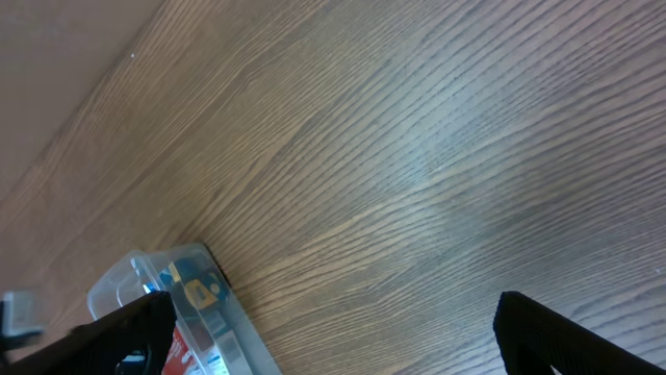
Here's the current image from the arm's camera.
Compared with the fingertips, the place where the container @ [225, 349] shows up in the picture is lower.
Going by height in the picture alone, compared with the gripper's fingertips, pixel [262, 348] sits lower.
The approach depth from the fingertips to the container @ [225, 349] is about 21.0 centimetres.
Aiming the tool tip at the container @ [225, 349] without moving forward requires 12.6 centimetres left and 27.1 centimetres down.
